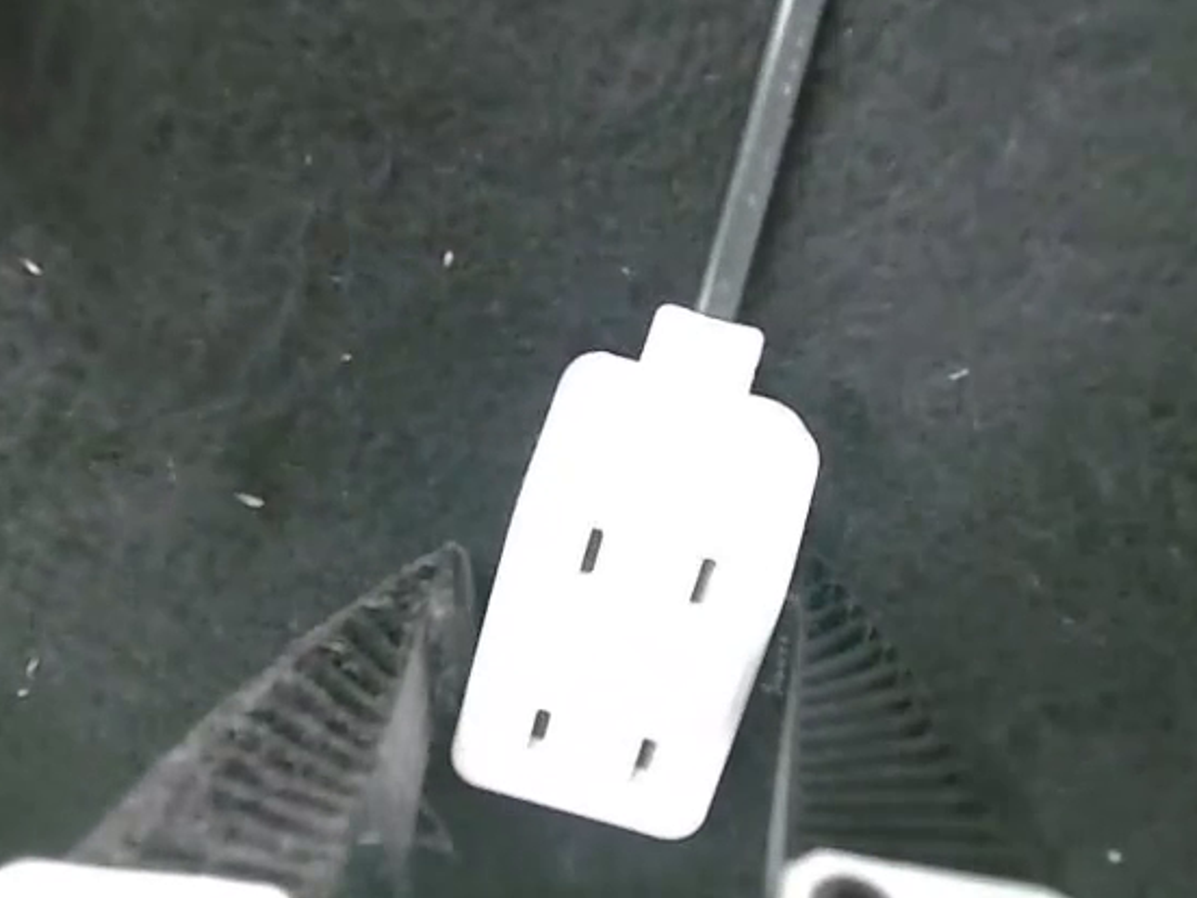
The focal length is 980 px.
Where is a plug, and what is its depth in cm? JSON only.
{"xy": [660, 510], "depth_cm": 10.2}
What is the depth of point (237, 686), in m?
0.132
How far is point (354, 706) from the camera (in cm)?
9.9
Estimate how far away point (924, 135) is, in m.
0.104
